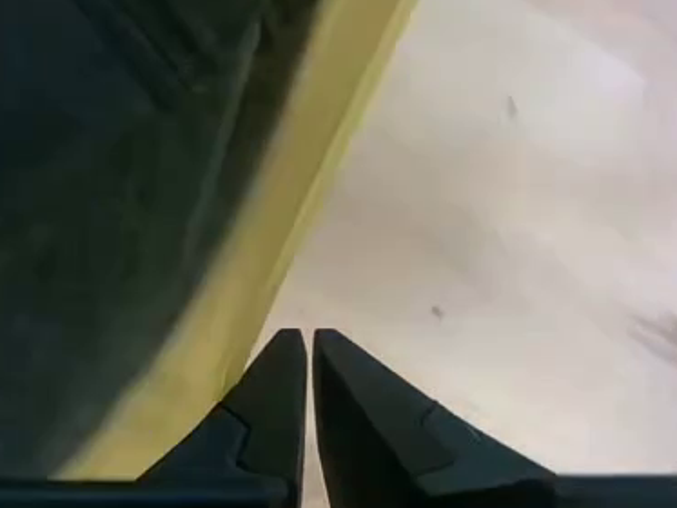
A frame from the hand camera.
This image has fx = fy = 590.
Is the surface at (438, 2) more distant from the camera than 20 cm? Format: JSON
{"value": false}

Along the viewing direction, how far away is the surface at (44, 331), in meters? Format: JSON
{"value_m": 0.148}

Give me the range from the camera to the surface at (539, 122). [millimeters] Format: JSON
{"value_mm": 146}

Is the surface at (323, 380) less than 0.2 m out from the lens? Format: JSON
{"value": true}

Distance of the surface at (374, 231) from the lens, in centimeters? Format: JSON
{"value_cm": 15.0}

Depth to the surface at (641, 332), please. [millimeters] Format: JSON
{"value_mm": 164}

